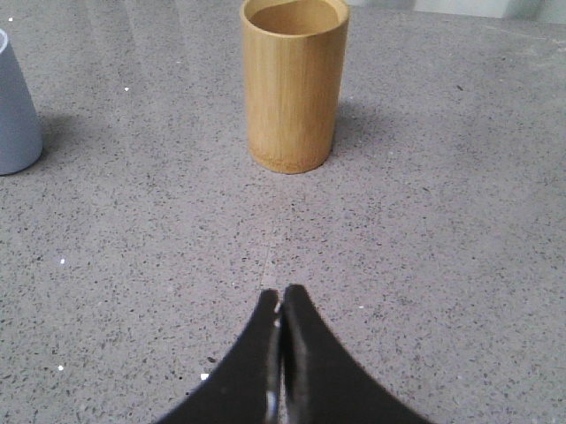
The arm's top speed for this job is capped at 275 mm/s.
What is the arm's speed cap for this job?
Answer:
The arm's speed is capped at 275 mm/s.
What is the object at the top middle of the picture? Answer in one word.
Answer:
Cup
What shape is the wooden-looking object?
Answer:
Roughly cylindrical
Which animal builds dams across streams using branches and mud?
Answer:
The beaver
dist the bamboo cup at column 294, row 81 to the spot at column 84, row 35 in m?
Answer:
0.361 metres
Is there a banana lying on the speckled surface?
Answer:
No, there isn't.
